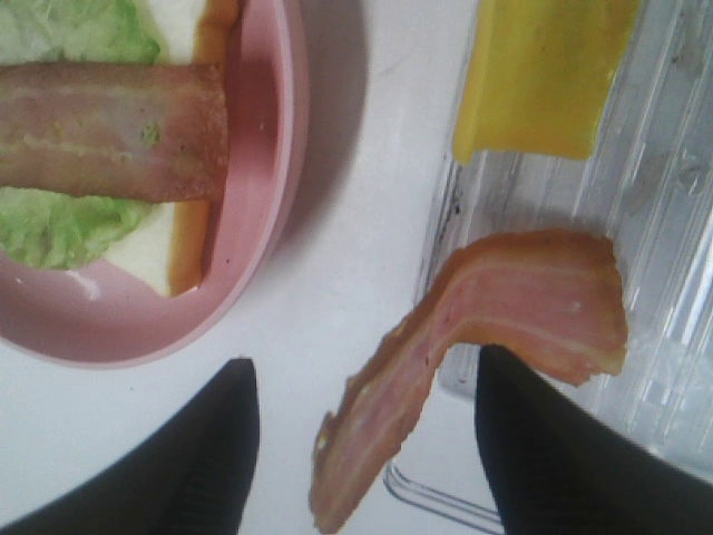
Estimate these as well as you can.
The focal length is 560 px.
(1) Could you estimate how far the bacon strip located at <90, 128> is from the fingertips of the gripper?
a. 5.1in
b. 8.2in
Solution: a
